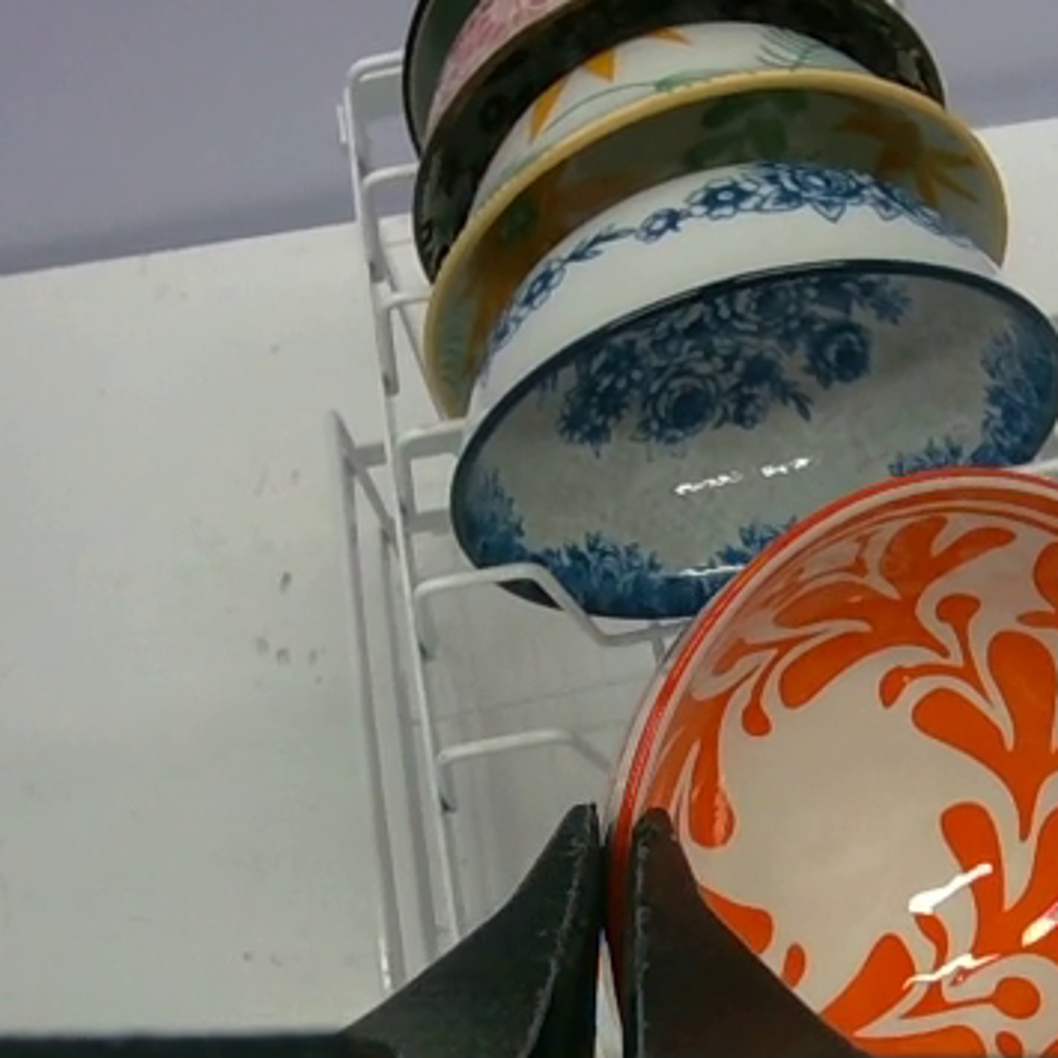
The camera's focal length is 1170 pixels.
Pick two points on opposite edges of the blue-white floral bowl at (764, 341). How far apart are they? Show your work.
Actual span: about 10.0 cm
Opposite edges: (455, 500), (989, 256)
Apparent span = sqrt((989 - 455)^2 + (500 - 256)^2) = 587 px
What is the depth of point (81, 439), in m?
0.567
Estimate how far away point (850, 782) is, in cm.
19.6
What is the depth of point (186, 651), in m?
0.525
